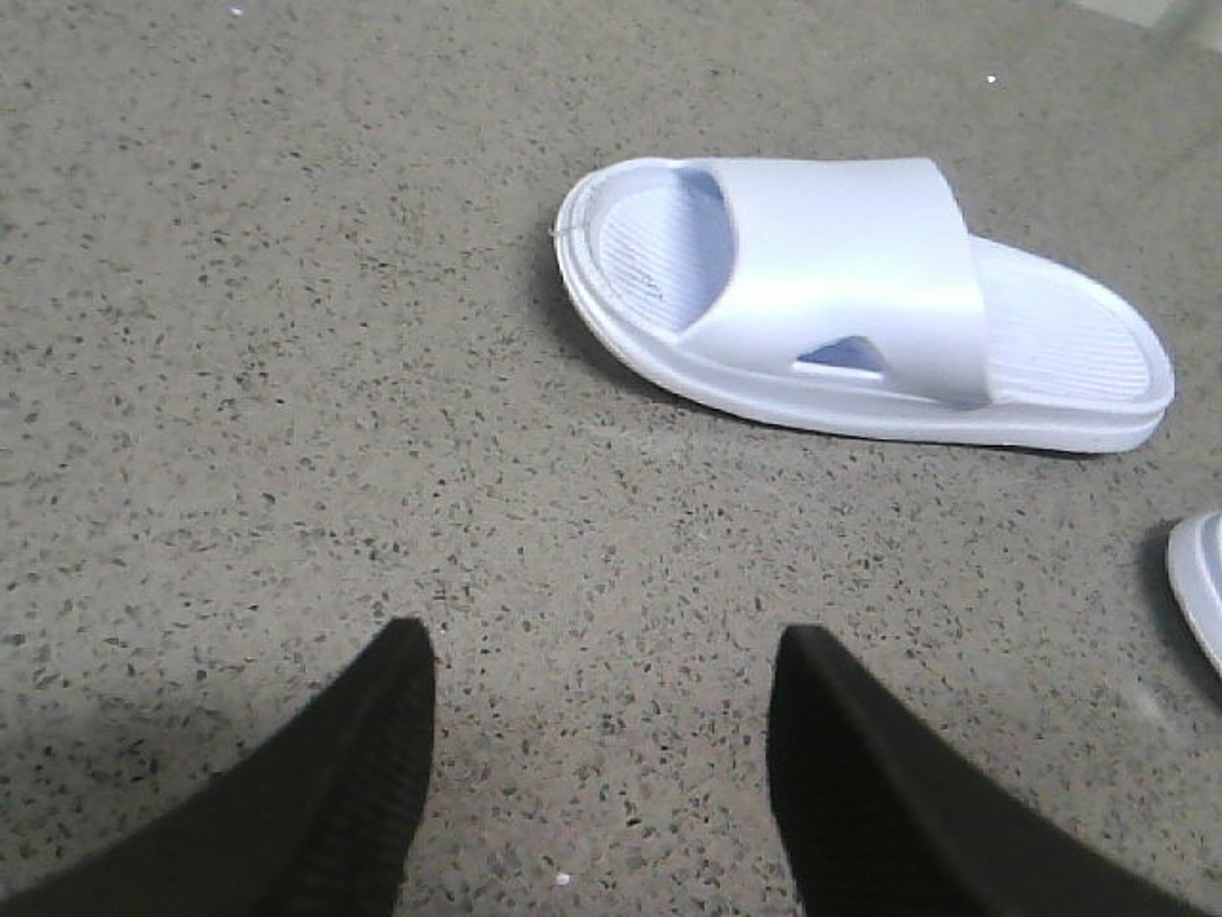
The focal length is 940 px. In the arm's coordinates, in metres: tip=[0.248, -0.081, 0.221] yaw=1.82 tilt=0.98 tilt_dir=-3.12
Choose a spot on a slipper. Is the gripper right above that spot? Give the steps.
Slipper: at (825, 297)
Going straight down, the gripper lands at: (426, 840)
Gap right in the image ≈ 0.088 m
Gap up in the image ≈ 0.143 m
Image right, in the arm's axes = (cos(yaw), sin(yaw)) = (cos(1.82), sin(1.82)) = (-0.247, 0.969)
Image up, in the arm's axes = (-sin(yaw), cos(yaw)) = (-0.969, -0.247)
Move = gap right × image right + gap up × image up = 0.088 × (-0.247, 0.969) + 0.143 × (-0.969, -0.247) = (-0.160, 0.050) m
New position = tip + move = (0.248, -0.081) + (-0.160, 0.050) = (0.088, -0.031) m
Distance to move = √((-0.160)² + 0.050²) = 0.168 m
Lined up (within 0.02 m)? 0.168 ≥ 0.02, so no
